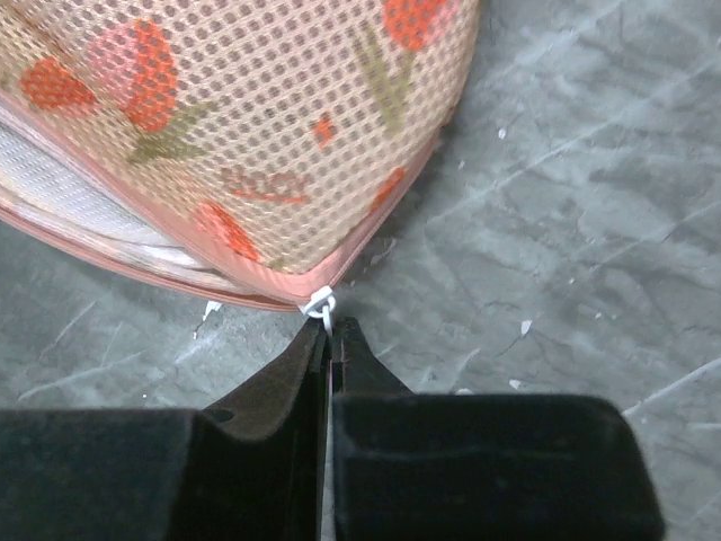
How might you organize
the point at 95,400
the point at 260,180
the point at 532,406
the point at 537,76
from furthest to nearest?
the point at 95,400
the point at 537,76
the point at 260,180
the point at 532,406

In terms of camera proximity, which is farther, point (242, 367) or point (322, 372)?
point (242, 367)

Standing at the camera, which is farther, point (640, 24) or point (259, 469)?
point (640, 24)

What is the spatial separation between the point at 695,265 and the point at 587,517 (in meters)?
0.138

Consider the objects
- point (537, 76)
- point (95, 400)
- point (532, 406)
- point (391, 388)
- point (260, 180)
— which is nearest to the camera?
point (532, 406)

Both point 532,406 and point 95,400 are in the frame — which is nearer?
point 532,406

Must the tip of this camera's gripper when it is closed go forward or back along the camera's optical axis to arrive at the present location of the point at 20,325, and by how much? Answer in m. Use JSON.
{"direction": "forward", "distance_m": 0.026}

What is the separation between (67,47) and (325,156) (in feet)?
0.224

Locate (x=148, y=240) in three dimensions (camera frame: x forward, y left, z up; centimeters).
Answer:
(12.8, 5.6, 0.8)

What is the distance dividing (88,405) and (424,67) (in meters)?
0.158

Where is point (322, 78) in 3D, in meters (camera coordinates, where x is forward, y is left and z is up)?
(0.118, 0.009, 0.047)

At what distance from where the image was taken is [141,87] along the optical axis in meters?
0.118

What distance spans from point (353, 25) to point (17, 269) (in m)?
0.148

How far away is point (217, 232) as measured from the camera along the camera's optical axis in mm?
127

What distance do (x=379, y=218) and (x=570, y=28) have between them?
0.264ft

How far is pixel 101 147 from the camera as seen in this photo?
0.122 meters

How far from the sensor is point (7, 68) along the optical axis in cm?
11.8

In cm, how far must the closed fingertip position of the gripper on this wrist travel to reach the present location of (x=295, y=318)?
1.6

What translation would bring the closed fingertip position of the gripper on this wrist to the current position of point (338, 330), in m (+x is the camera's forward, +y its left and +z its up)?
(-0.021, -0.002, 0.002)

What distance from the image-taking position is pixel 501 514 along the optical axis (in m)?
0.029

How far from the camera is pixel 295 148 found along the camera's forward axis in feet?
0.398

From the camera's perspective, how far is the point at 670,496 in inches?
5.61

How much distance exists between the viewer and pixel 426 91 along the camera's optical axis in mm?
123

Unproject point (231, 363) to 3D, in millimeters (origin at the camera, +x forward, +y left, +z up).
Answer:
(163, 43, -31)

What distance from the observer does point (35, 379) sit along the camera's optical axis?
0.575 ft

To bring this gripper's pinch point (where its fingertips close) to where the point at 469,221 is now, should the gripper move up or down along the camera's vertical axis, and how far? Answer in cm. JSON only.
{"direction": "up", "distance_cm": 3.3}

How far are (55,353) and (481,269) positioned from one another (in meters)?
0.152
